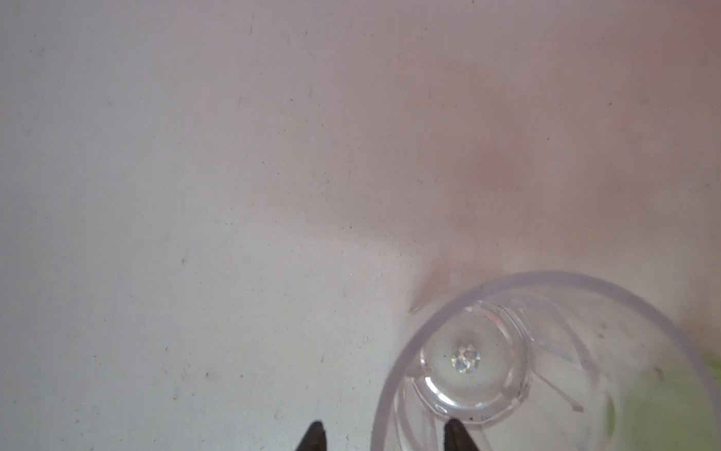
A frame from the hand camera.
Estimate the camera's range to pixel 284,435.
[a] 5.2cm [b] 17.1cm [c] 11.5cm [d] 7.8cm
b

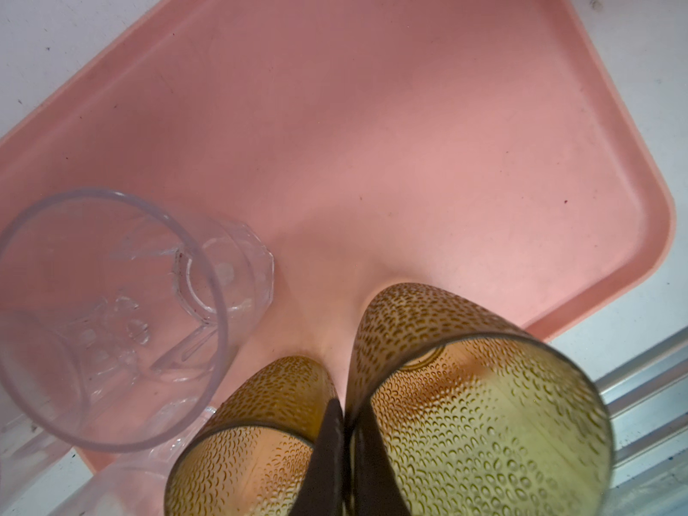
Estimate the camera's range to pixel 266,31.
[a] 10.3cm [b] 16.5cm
b

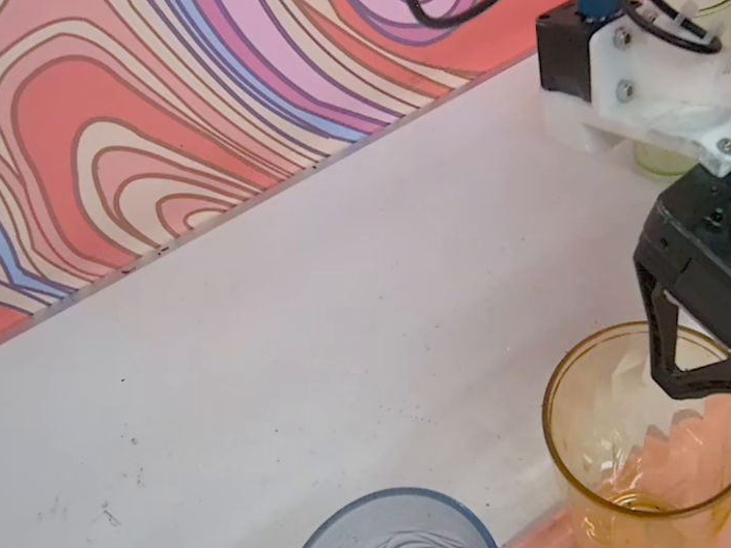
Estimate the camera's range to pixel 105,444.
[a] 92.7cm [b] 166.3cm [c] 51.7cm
c

